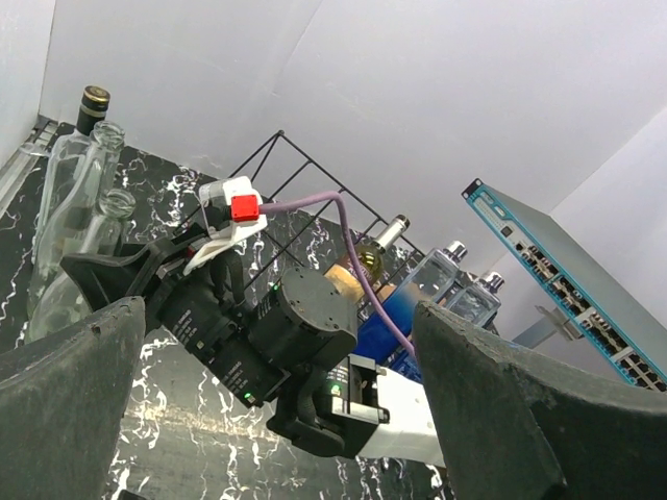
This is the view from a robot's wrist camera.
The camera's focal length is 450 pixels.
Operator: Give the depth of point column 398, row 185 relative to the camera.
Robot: 1.111 m
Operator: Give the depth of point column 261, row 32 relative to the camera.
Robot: 0.833 m
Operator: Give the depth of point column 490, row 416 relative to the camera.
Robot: 0.097 m
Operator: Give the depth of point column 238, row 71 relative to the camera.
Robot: 0.868 m
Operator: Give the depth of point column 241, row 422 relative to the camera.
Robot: 0.605 m
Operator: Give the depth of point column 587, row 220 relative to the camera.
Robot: 1.132 m
